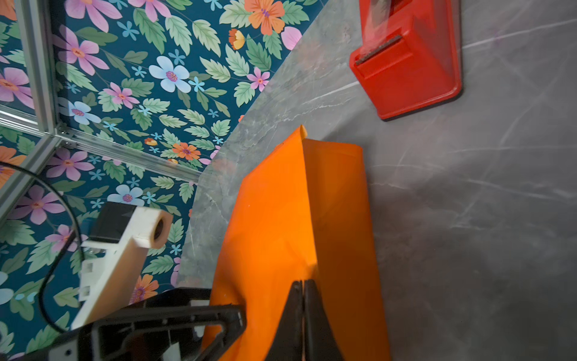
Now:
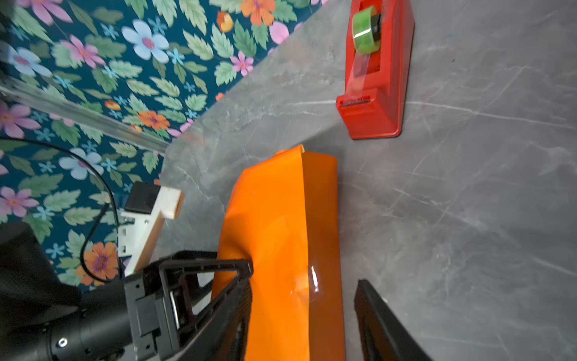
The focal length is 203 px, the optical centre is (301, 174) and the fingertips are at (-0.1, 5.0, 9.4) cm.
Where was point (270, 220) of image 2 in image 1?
[269, 241]
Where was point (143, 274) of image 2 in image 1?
[81, 333]
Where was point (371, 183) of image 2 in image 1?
[422, 177]
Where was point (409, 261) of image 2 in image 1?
[525, 316]
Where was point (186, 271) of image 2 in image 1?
[138, 329]
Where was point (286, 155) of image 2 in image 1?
[284, 146]
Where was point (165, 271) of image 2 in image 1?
[100, 330]
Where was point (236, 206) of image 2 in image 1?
[234, 226]
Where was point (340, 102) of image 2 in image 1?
[354, 59]
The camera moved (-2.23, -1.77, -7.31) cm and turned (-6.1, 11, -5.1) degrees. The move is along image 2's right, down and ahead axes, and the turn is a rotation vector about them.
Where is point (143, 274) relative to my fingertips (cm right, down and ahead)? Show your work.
In image 1: (81, 333)
Lens distortion: small
With the camera's turn undone = (81, 333) rotated by (6.1, -11, 5.1) degrees = (-18, 313)
Shift in x = -18 − 143 = -161 px
Pixels from centre = -18 − 301 = -319 px
Depth = (focal length × move right − pixels from centre × move ahead) ÷ shift = (203 × (-2.23) − (-319) × (-7.31)) ÷ (-161) = (-452.69 − 2331.89) ÷ (-161) = -2784.58 ÷ (-161) = 17.3 cm
Right of the camera ≈ -13.7 cm
Down from the camera ≈ 8.1 cm
Offset = (right, down, depth) − fingertips = (-13.7, 8.1, 17.3) − (-0.1, 5.0, 9.4) = (-13.6, 3.1, 7.9) cm
Is that point where the fingertips would close? no
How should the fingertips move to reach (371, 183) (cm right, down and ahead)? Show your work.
In image 1: (422, 177)
Lens distortion: small
With the camera's turn undone = (422, 177) rotated by (6.1, -11, 5.1) degrees = (374, 164)
Shift in y = 164 − 183 = -19 px
Pixels from centre = 164 − 174 = -10 px
Depth = (focal length × move down − pixels from centre × move ahead) ÷ shift = (203 × (-1.77) − (-10) × (-7.31)) ÷ (-19) = (-359.31 − 73.1) ÷ (-19) = -432.41 ÷ (-19) = 22.8 cm
Right of the camera = (x − centre x) × depth ÷ focal length = (371 − 301) × 22.8 ÷ 203 = 7.9 cm
Down from the camera = (y − centre y) × depth ÷ focal length = (183 − 174) × 22.8 ÷ 203 = 1.0 cm
Offset = (right, down, depth) − fingertips = (7.9, 1.0, 22.8) − (-0.1, 5.0, 9.4) = (8.0, -4.0, 13.4) cm
Is that point where the fingertips would close? no
